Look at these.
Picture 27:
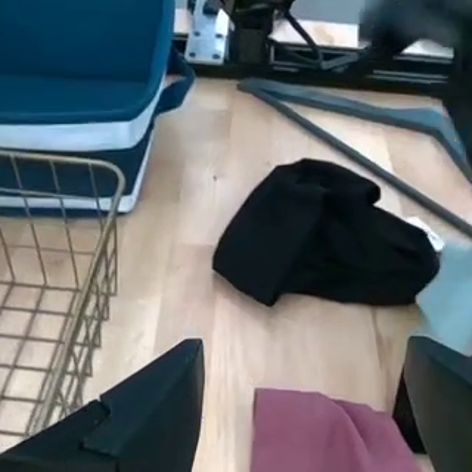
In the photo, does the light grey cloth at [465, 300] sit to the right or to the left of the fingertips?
right

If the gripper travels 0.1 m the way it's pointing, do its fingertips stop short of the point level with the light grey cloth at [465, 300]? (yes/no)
yes

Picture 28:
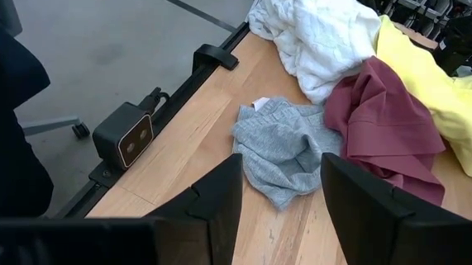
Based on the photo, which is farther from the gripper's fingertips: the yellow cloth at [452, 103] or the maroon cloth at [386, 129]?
the yellow cloth

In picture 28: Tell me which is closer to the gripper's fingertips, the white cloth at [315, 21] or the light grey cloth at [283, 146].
the light grey cloth

